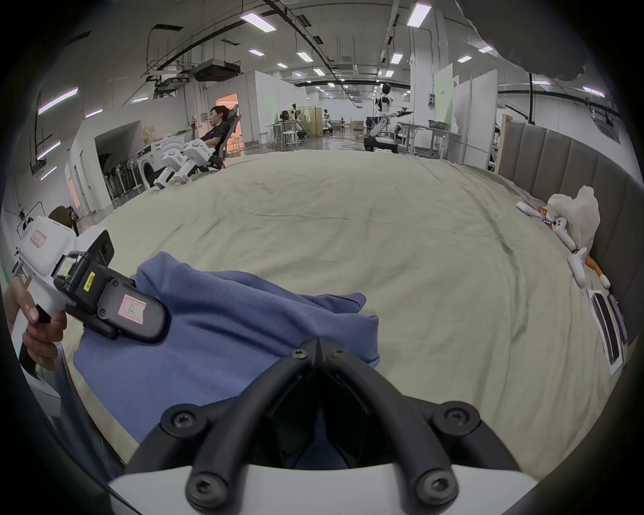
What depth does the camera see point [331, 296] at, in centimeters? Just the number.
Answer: 14.3
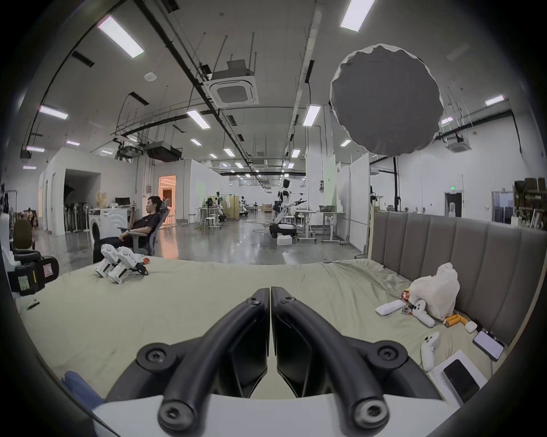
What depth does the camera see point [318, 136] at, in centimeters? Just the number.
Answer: 580.3
